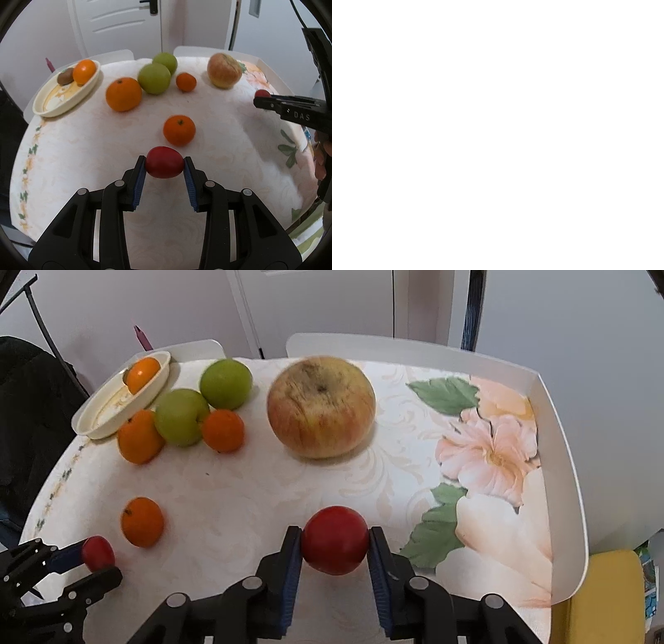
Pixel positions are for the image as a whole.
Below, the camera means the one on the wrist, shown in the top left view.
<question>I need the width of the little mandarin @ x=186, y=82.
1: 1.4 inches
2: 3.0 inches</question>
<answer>1</answer>
